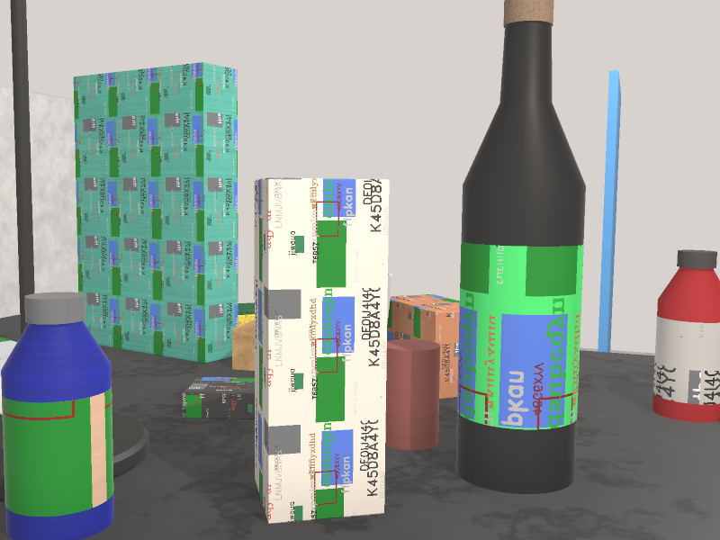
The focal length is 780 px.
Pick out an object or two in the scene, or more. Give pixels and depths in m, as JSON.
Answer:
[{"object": "box", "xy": [158, 209], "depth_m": 0.844}, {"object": "bottle", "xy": [688, 341], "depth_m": 0.624}, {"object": "cylinder", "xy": [412, 394], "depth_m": 0.548}]

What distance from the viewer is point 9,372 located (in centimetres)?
39.5

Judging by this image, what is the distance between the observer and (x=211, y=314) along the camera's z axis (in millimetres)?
827

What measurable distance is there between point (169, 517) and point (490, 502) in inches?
7.25

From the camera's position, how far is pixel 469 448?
0.489 metres

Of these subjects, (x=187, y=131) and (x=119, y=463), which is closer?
(x=119, y=463)

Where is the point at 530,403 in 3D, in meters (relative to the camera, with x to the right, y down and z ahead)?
(0.102, 0.080, 0.467)

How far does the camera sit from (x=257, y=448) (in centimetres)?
47.2

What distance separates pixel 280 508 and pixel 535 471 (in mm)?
157

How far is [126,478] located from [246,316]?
481mm

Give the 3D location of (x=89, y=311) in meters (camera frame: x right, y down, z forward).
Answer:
(-0.318, 0.049, 0.920)

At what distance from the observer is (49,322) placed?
399mm

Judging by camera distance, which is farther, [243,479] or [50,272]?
[50,272]

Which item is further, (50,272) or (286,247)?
(50,272)

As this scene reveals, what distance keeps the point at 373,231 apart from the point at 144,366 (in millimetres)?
463

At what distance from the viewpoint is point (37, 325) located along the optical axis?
1.317 ft

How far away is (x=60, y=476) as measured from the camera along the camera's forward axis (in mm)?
396

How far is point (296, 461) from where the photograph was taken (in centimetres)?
42.5
